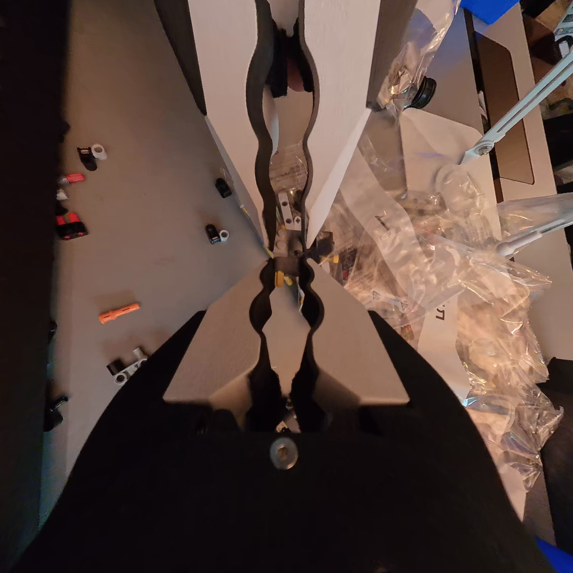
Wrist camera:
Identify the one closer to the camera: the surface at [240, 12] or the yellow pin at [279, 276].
surface at [240, 12]

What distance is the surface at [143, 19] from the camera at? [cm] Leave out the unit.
20.7

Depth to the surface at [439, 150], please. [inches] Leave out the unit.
12.6

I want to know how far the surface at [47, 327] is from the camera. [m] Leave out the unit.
0.151

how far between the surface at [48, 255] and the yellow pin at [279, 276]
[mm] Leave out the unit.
151

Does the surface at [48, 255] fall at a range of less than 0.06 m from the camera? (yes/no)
no

